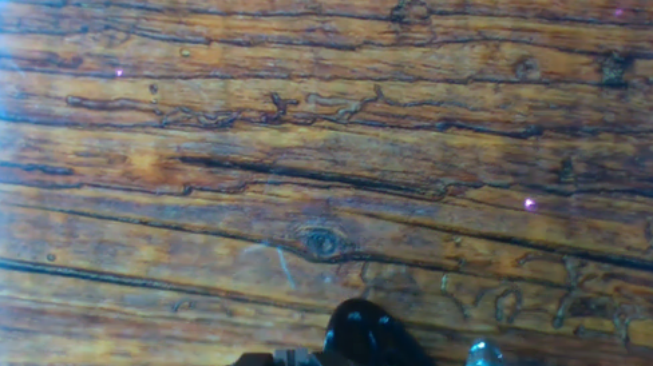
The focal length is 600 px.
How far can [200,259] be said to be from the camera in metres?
0.426

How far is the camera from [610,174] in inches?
17.11

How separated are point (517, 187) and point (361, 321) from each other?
15.7 cm

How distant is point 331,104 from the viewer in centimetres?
42.3

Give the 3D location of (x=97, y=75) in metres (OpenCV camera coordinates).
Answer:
(-0.158, -0.074, 0.414)

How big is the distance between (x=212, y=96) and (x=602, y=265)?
301 mm

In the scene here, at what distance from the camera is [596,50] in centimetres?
42.9

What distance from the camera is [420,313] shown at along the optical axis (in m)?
0.436

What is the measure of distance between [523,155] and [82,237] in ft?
1.037

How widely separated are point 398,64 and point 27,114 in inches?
10.19

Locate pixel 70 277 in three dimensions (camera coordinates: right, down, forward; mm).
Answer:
(-182, 67, 422)

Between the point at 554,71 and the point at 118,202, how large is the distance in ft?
1.041

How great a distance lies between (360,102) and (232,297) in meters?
0.166

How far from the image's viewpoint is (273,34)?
0.418 metres

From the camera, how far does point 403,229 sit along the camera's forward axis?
0.431 m

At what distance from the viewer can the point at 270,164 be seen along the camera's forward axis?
0.424 m

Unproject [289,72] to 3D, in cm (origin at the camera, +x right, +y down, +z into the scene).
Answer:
(-2.6, -7.7, 42.1)

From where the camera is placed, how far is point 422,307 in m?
0.435
